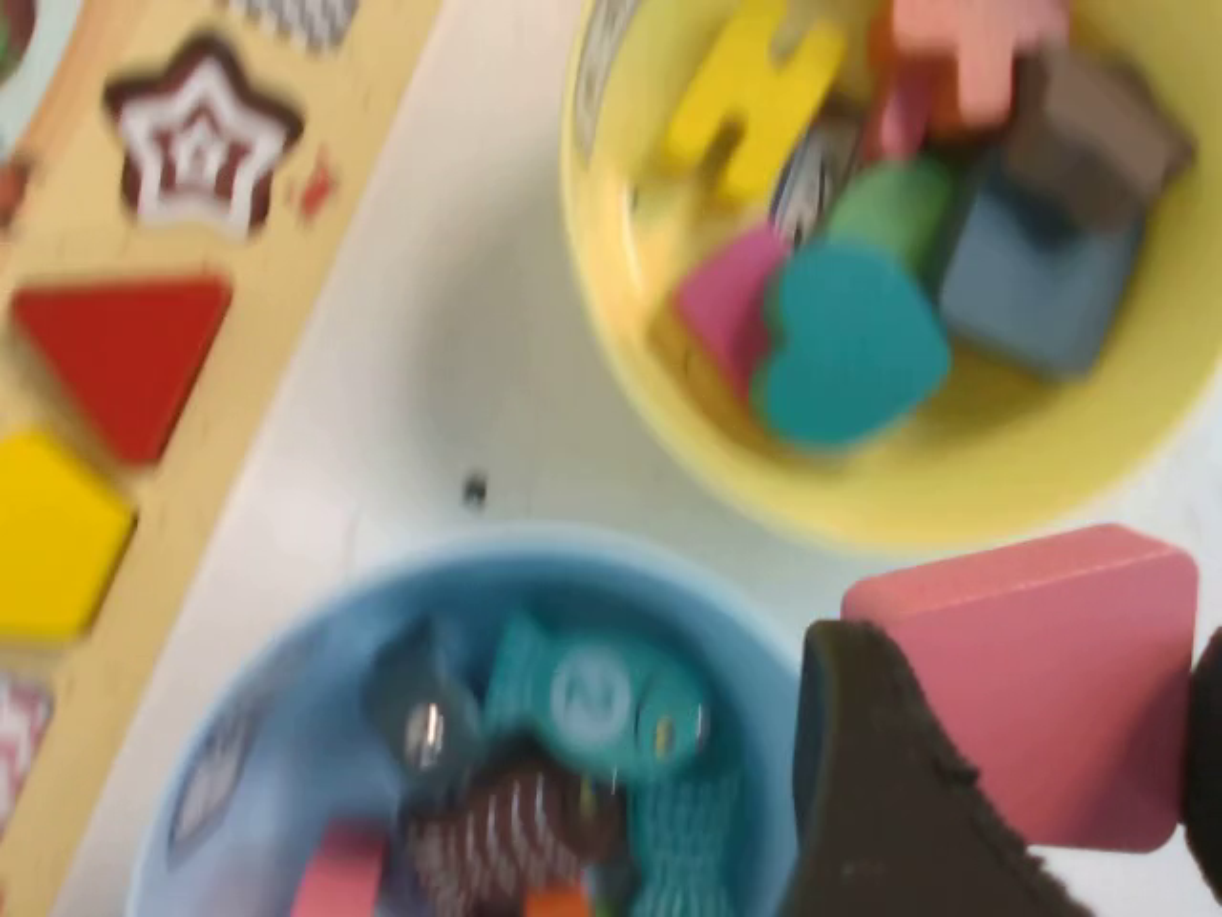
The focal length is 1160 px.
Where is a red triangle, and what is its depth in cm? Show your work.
Location: (125, 344)
Edges: (121, 281), (129, 460)
Size in the image = √((129 - 121)² + (460 - 281)²) = 179 px
Physical size ≈ 3.2 cm
Distance from the camera = focal length · physical size / size in the image = 1160 · 3.2 / 179 = 20.7 cm
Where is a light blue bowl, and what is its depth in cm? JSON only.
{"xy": [287, 740], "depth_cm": 20.9}
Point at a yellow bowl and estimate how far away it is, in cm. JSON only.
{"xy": [1007, 449], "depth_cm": 21.2}
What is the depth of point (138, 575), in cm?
21.1
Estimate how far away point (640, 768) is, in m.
0.203
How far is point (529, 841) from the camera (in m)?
0.207
